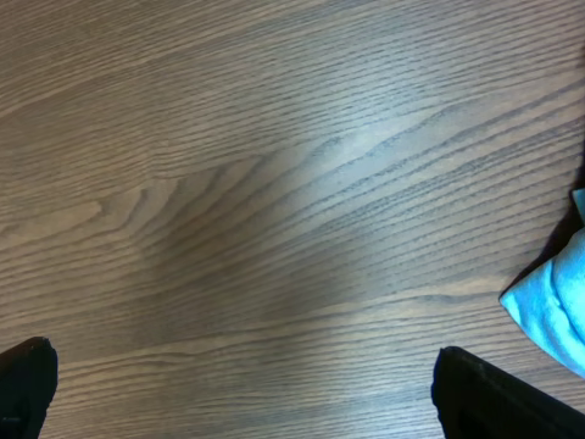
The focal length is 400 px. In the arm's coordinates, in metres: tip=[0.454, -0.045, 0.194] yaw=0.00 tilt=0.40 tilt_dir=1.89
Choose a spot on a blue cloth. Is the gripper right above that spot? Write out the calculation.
Blue cloth: at (569, 304)
Spot straight below the gripper: (282, 247)
Offset right in the image: about 0.188 m
Offset up in the image: about -0.031 m
Image right, in the arm's axes = (cos(yaw), sin(yaw)) = (cos(0.00), sin(0.00)) = (1.000, 0.000)
Image up, in the arm's axes = (-sin(yaw), cos(yaw)) = (0.000, 1.000)
Move = offset right * image right + offset up * image up = 0.188 * (1.000, 0.000) + (-0.031) * (0.000, 1.000) = (0.188, -0.031) m
New position = tip + move = (0.454, -0.045) + (0.188, -0.031) = (0.642, -0.076) m
Length of the move = sqrt(0.188^2 + (-0.031)^2) = 0.191 m
Lined up (within 0.02 m)? 0.191 >= 0.02, so no
